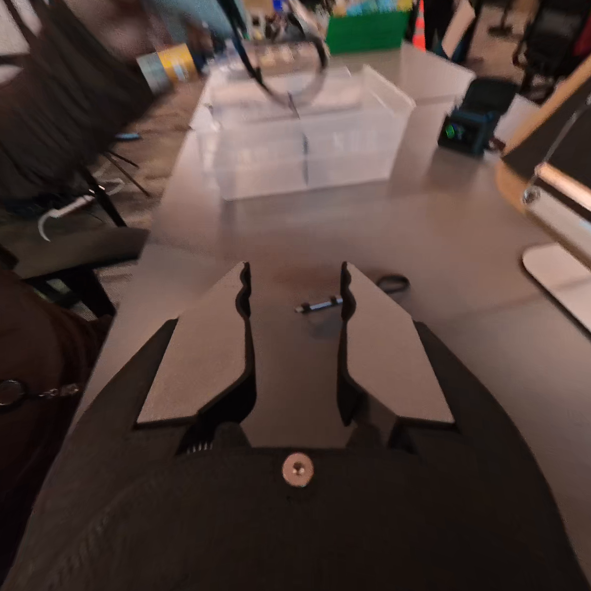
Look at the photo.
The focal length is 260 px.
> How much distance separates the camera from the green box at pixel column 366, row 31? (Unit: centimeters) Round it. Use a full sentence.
The distance from the camera to the green box at pixel column 366, row 31 is 91 cm.
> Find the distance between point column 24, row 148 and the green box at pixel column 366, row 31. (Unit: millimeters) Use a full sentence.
The direct distance between point column 24, row 148 and the green box at pixel column 366, row 31 works out to 1148 mm.
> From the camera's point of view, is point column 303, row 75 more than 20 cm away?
yes
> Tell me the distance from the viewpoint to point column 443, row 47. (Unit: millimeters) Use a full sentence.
The range from the camera to point column 443, row 47 is 3222 mm.
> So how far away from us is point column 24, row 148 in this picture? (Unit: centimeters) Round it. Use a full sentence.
Point column 24, row 148 appears at a camera distance of 29 cm.
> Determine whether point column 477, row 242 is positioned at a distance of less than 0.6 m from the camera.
yes
